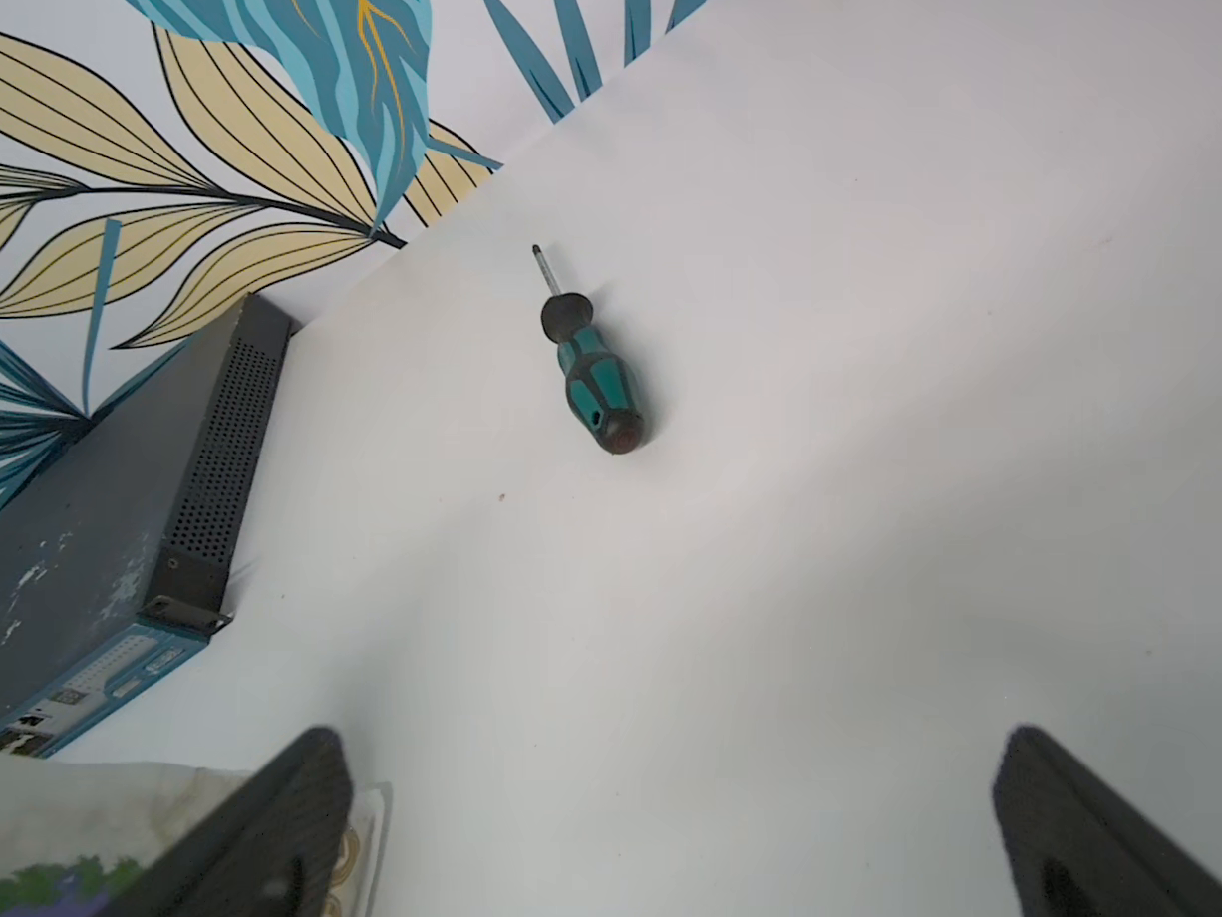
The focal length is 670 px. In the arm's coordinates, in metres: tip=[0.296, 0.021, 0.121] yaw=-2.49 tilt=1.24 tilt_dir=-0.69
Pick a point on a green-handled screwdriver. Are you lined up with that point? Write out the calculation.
Green-handled screwdriver: at (600, 398)
Going straight down, the gripper lands at: (913, 864)
Offset right in the picture ≈ -0.084 m
Offset up in the picture ≈ 0.149 m
Picture right, in the arm's axes = (cos(yaw), sin(yaw)) = (cos(-2.49), sin(-2.49)) = (-0.795, -0.606)
Picture up, in the arm's axes = (-sin(yaw), cos(yaw)) = (0.606, -0.795)
Move = offset right * picture right + offset up * picture up = -0.084 * (-0.795, -0.606) + 0.149 * (0.606, -0.795) = (0.157, -0.068) m
Goal = tip + move = (0.296, 0.021) + (0.157, -0.068) = (0.453, -0.047) m
Distance to move = sqrt(0.157^2 + (-0.068)^2) = 0.171 m
Lined up (within 0.02 m)? 0.171 >= 0.02, so no
